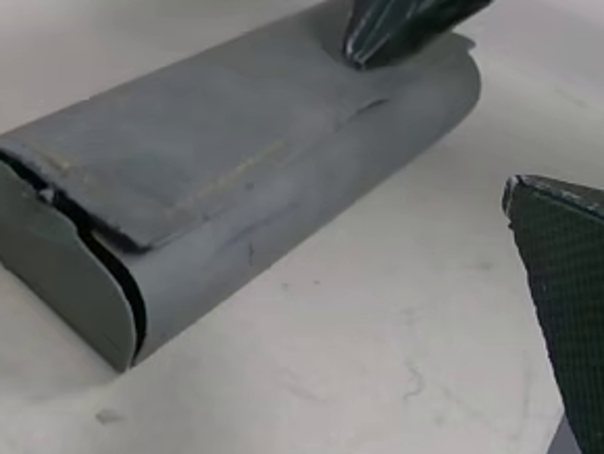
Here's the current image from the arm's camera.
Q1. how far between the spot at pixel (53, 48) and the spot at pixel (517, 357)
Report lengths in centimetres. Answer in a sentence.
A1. The 3D distance between the spot at pixel (53, 48) and the spot at pixel (517, 357) comes to 15.0 centimeters.

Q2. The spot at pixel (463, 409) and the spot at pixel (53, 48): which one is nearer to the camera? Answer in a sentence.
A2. Looking at the spot at pixel (463, 409) and the spot at pixel (53, 48), what sits nearer the lens is the spot at pixel (463, 409).

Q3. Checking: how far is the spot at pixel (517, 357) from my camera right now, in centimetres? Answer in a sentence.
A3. Seen from the camera, the spot at pixel (517, 357) lies at a depth of 20.4 centimeters.

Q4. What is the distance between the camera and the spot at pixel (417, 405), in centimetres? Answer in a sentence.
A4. Looking through the camera, the spot at pixel (417, 405) is about 18.2 centimeters away.

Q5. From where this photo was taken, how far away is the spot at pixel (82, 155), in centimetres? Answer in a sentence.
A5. The range from the camera to the spot at pixel (82, 155) is 16.7 centimeters.

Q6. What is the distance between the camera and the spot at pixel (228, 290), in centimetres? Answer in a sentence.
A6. The z-distance from the camera to the spot at pixel (228, 290) is 17.8 centimeters.

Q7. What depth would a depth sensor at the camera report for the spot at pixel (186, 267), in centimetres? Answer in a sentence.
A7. The camera depth at the spot at pixel (186, 267) is 16.2 centimeters.

